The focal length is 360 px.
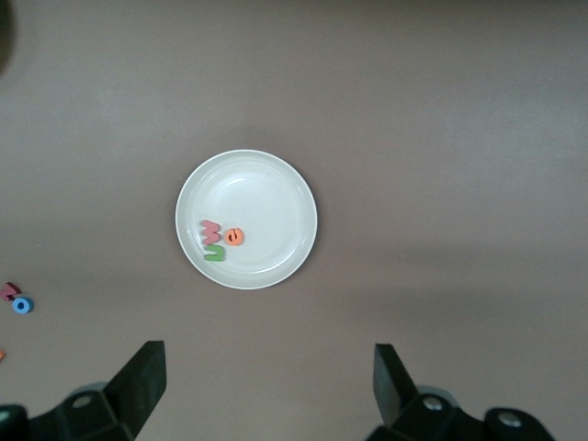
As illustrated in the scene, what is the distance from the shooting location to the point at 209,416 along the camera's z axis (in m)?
0.57

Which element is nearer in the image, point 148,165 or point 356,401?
point 148,165

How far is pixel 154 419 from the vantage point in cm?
57.4

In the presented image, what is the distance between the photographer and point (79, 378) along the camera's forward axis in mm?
564

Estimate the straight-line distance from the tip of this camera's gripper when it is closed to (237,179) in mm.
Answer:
371

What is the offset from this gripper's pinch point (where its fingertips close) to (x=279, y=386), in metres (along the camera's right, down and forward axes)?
(-0.015, 0.201, 0.398)

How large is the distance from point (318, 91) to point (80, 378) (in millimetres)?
578

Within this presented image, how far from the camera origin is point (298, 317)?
0.55m

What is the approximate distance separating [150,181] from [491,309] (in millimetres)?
546

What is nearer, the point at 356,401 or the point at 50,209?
the point at 50,209

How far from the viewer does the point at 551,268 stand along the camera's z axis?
20.91 inches

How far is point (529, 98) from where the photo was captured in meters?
0.49

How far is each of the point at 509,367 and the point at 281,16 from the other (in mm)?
624

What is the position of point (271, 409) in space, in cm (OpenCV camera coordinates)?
(-4.0, 30.1, 56.8)

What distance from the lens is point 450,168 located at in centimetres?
51.0

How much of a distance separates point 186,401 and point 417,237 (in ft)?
1.47

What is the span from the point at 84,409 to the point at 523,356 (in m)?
0.63

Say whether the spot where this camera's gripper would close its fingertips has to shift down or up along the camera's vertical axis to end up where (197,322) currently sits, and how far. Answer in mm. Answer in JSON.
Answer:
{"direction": "down", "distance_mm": 95}

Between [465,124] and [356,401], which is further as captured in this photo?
[356,401]

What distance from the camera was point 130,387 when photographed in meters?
0.12

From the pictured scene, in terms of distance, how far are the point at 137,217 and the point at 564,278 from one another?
64.8cm

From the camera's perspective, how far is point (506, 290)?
536 millimetres

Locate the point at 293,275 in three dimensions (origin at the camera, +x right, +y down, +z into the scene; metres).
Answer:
(-0.004, 0.080, 0.535)

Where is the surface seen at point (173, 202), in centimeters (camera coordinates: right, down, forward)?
(-18.0, -2.8, 51.9)

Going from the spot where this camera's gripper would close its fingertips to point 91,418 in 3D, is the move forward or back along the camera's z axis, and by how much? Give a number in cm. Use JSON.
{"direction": "back", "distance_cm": 6.8}
